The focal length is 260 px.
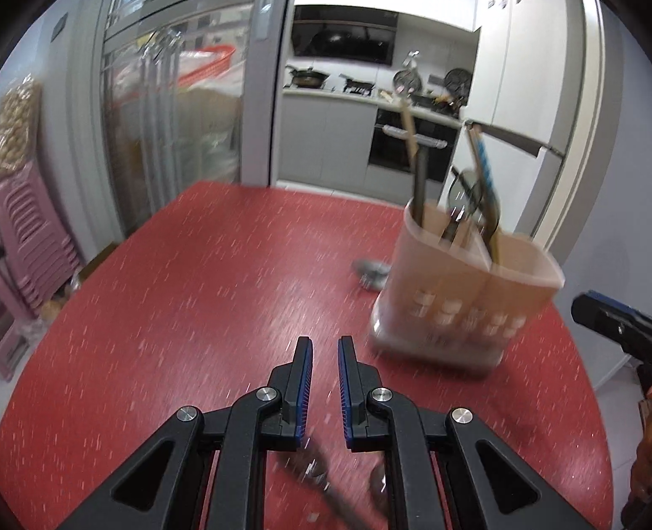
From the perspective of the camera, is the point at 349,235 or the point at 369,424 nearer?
the point at 369,424

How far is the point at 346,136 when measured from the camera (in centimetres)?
170.6

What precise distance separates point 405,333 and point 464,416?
164 millimetres

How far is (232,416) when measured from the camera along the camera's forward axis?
63mm

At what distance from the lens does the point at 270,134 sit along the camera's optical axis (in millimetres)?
485

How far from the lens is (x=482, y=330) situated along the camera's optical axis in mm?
192

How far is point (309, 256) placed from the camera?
353 mm

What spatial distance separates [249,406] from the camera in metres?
0.07

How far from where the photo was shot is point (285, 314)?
0.874 ft

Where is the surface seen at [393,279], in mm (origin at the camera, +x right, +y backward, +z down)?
(55, -206, 11)

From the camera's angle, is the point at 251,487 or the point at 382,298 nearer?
the point at 251,487

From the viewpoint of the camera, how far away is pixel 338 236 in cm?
40.3

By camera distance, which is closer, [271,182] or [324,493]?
[324,493]

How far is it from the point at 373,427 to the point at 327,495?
13.3 cm

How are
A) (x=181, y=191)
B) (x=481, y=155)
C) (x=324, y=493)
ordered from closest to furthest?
(x=324, y=493) < (x=481, y=155) < (x=181, y=191)

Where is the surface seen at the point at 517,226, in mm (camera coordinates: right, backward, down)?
(482, -521, -105)

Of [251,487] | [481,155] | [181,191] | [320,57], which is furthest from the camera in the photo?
[320,57]

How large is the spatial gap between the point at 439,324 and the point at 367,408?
153mm

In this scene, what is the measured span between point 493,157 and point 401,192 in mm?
1163

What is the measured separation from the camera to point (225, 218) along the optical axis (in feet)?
1.35

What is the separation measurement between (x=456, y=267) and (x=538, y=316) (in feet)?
0.97

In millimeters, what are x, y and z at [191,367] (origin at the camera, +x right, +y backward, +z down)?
(-122, -199, 92)

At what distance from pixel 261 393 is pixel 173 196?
2.446ft
